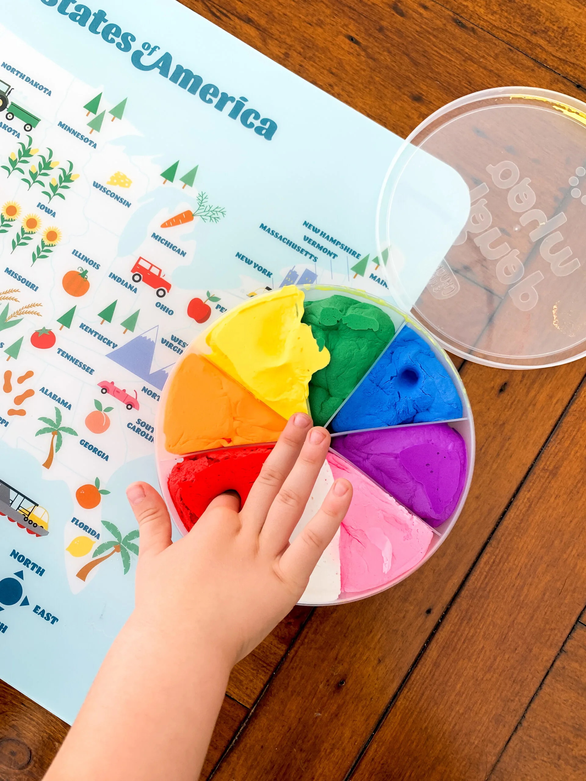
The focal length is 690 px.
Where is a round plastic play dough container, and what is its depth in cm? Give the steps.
Position in the image: (340, 461)
Endpoints: (176, 365), (457, 517)
Size in the image = √((457 - 176)² + (517 - 365)²) = 319 px
Physical size ≈ 16.2 cm
Depth = focal length · physical size / size in the image = 690 · 16.2 / 319 = 35.0 cm
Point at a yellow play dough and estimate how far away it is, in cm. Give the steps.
Position in the image: (269, 349)
Endpoints: (244, 305), (304, 412)
Size in the image = √((304 - 244)² + (412 - 305)²) = 123 px
Physical size ≈ 6.1 cm
Depth = focal length · physical size / size in the image = 690 · 6.1 / 123 = 34.2 cm
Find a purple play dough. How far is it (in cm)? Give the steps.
Position in the image: (412, 466)
Endpoints: (334, 437), (462, 487)
Size in the image = √((462 - 334)² + (487 - 437)²) = 137 px
Physical size ≈ 6.9 cm
Depth = focal length · physical size / size in the image = 690 · 6.9 / 137 = 34.8 cm
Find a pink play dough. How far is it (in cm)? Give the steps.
Position in the image: (376, 534)
Endpoints: (335, 453), (390, 581)
Size in the image = √((390 - 335)² + (581 - 453)²) = 139 px
Physical size ≈ 7.0 cm
Depth = focal length · physical size / size in the image = 690 · 7.0 / 139 = 34.7 cm
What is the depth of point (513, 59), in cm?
35.7
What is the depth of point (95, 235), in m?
0.38
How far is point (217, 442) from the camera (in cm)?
34.9
